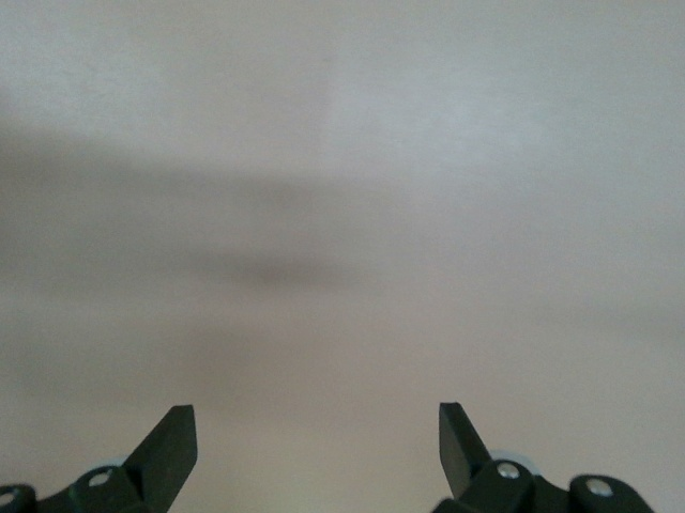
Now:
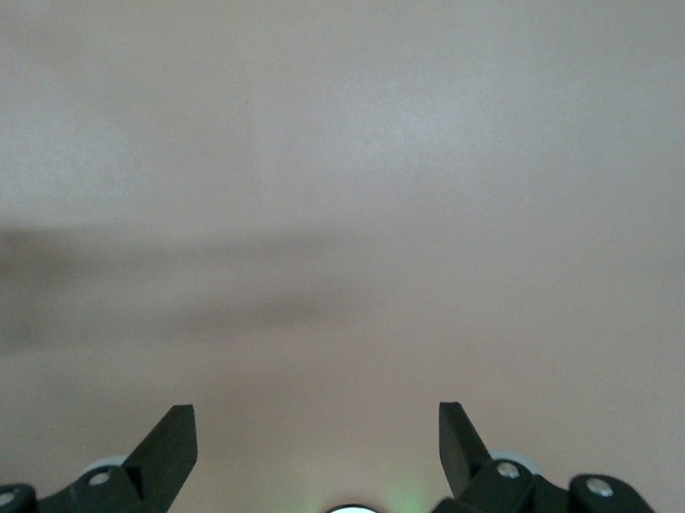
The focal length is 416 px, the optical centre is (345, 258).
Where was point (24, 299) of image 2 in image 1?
out of view
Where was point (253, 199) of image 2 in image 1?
[301, 190]
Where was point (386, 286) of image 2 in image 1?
[442, 331]
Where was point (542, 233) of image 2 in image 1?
[651, 308]
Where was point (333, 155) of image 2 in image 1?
[417, 156]
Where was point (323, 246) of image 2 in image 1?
[377, 267]
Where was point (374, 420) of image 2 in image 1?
[387, 478]
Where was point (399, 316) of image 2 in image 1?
[448, 369]
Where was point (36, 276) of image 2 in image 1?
[8, 228]
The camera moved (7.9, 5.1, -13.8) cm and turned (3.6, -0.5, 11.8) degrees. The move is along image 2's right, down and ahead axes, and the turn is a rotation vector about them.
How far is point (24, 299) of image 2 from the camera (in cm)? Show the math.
Same point in image 1: out of view, so can't triangulate
Depth by eye ≈ 64.9 cm
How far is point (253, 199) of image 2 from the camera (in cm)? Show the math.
Same point in image 1: (301, 190)
Lens distortion: small
With the camera's turn undone = (301, 190) rotated by (-3.6, 0.5, -11.8) degrees = (295, 226)
Disparity in x = 295 - 253 = 42 px
Pixels from centre = 295 - 345 = -50 px
Depth = (focal length · move right - pixels from centre · move ahead) / disparity = (416 · 7.9 - (-50) · (-13.8)) / 42 = (3286.4 - 690) / 42 = 2596.4 / 42 = 61.8 cm
